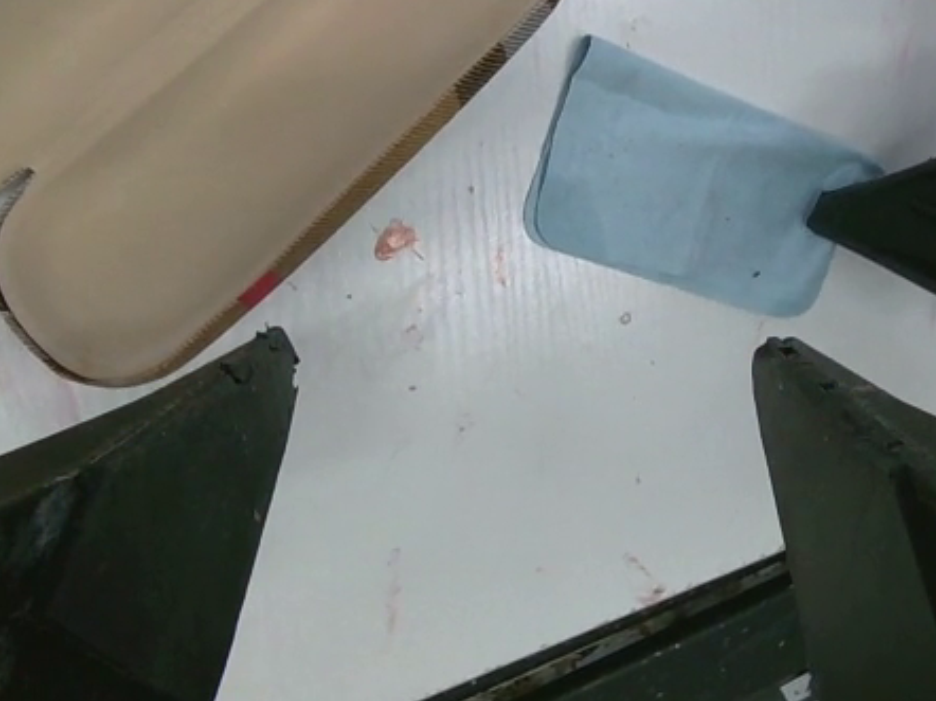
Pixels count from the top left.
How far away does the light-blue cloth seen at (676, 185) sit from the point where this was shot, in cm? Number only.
28.5

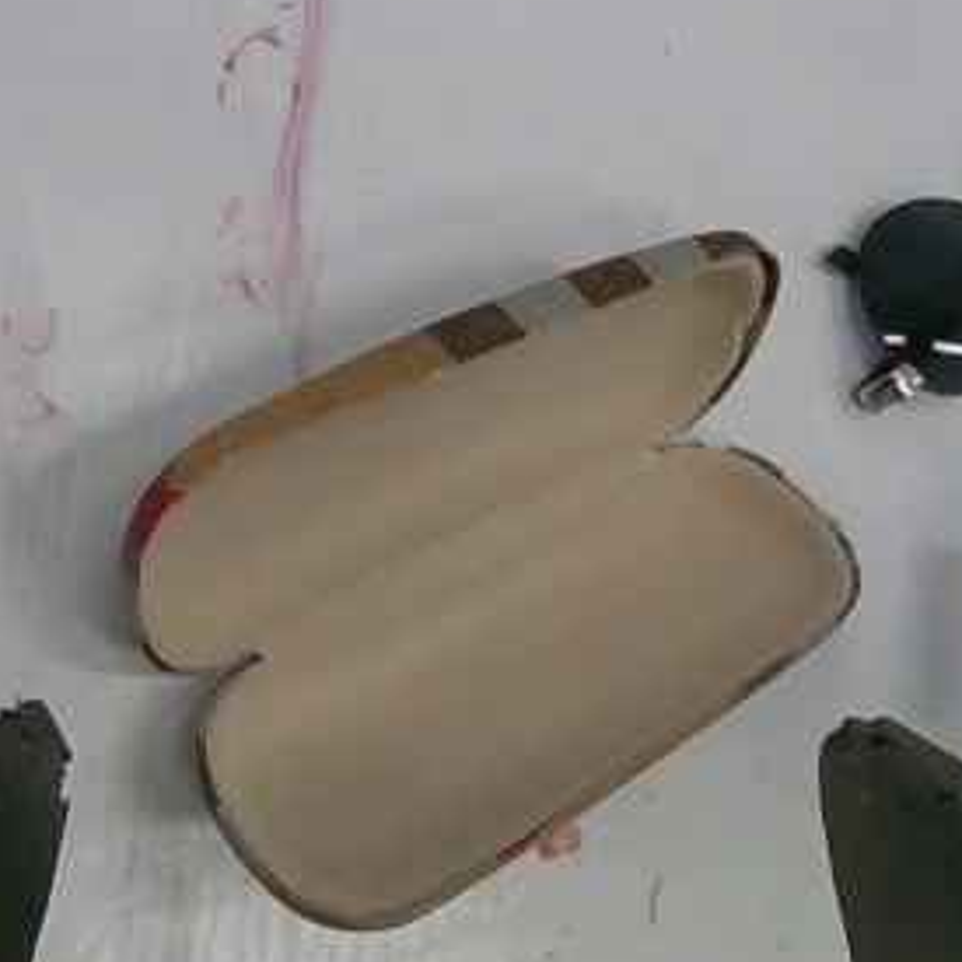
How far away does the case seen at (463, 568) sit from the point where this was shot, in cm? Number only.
30.8

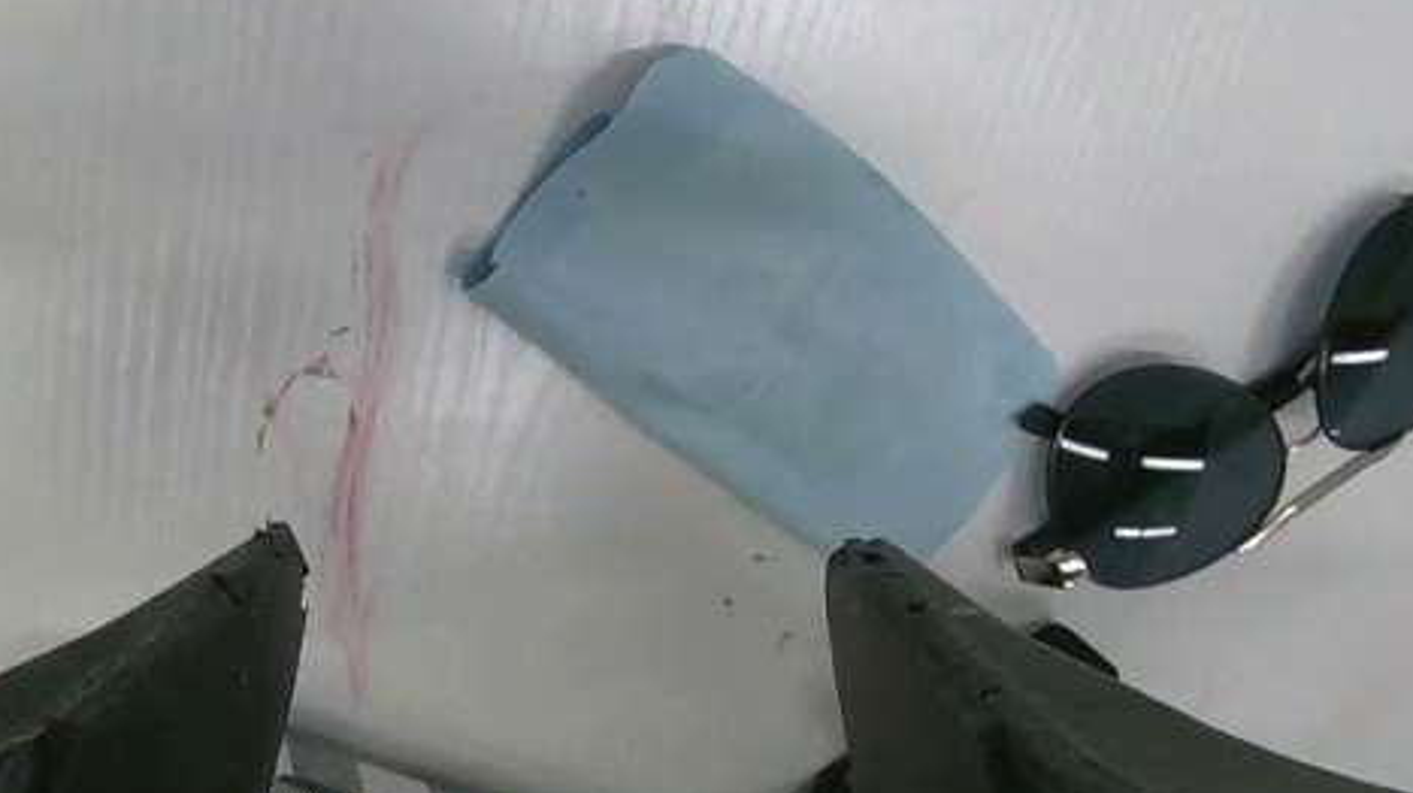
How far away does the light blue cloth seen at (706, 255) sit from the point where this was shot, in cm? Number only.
22.9

